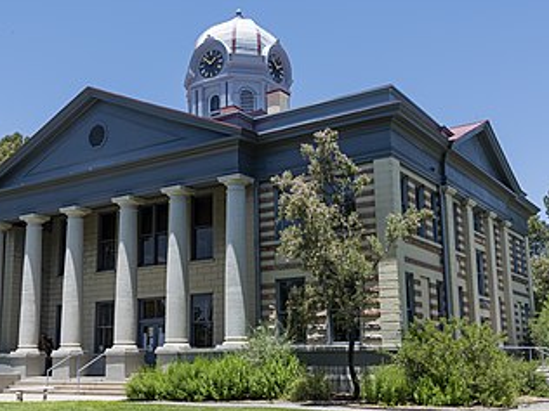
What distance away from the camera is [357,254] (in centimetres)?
1989

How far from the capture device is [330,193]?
74.3ft

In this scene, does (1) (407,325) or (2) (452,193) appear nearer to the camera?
(1) (407,325)

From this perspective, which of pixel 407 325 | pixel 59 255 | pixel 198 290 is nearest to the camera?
pixel 407 325

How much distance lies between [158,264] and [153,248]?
81cm

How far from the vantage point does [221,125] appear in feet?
87.1

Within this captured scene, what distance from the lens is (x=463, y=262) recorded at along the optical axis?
29.6m

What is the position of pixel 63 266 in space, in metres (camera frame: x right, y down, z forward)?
(-9.73, 2.80, 32.97)

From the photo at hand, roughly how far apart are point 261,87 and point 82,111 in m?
14.1

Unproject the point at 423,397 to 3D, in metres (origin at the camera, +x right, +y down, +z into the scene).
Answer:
(3.77, 4.90, 18.44)

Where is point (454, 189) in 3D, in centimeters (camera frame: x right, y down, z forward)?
(705, -60, 2887)

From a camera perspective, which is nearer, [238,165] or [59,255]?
[238,165]

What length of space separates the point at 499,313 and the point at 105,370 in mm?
17512

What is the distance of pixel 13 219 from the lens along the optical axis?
32696mm

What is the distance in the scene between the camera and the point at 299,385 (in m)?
20.8

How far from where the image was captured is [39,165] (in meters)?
32.5

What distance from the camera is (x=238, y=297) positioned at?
25.1 m

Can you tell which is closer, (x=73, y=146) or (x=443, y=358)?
(x=443, y=358)

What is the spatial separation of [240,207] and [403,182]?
18.9ft

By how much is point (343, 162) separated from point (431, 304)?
7.42 meters

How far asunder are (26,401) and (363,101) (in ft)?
47.9

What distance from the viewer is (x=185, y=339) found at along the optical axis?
26.1 m

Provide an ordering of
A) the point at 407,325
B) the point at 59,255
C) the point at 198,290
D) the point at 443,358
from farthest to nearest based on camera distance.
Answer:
the point at 59,255 → the point at 198,290 → the point at 407,325 → the point at 443,358
